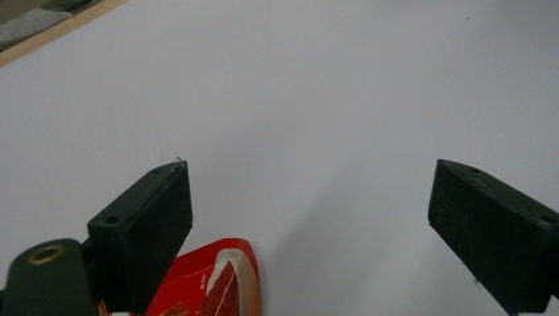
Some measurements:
Camera distance of point x=443, y=136? -> 18.3 cm.
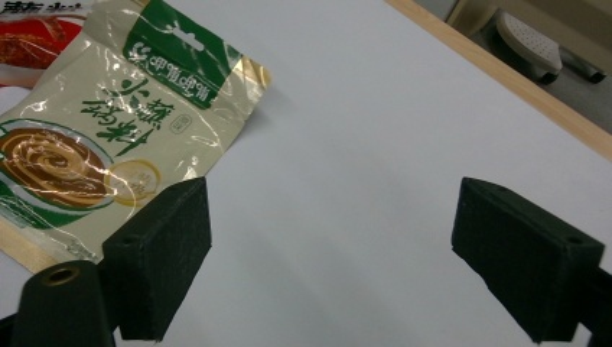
Camera distance of point x=579, y=217? -> 25.0 cm.
